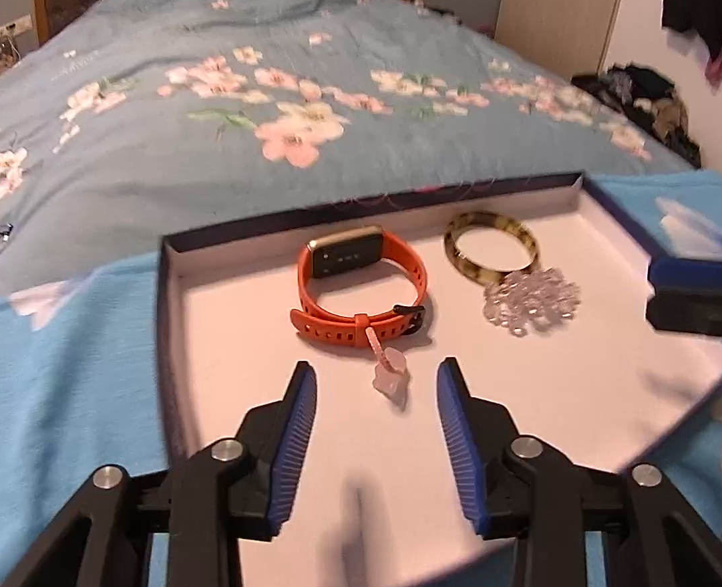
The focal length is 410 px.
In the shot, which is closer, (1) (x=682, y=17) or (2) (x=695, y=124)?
(1) (x=682, y=17)

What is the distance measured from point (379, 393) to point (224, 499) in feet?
0.392

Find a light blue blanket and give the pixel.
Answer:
(4,404)

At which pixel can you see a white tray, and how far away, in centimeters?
(238,344), 19.5 centimeters

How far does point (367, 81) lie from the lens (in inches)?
28.17

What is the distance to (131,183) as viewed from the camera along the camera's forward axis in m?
0.364

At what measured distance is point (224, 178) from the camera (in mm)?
388

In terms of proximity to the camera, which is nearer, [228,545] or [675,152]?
[228,545]

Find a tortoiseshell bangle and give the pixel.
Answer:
(491, 250)

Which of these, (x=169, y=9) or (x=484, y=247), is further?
(x=169, y=9)

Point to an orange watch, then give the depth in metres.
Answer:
(365, 290), 0.222 metres

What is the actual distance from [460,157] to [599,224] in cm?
23.1

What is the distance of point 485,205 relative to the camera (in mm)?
263

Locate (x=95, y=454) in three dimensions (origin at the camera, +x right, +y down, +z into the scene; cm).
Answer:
(-11.8, 7.3, 14.4)

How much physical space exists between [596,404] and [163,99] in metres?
0.570

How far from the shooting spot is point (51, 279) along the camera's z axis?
0.971 feet

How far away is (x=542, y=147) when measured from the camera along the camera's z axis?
536 millimetres

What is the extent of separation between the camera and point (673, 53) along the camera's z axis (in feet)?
3.677

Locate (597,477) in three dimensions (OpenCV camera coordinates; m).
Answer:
(0.050, 0.040, 0.071)

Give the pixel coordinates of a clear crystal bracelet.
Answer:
(531,300)

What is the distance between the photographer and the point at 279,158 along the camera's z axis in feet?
1.356

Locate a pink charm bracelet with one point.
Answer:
(391, 381)

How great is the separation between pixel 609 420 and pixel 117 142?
1.733ft
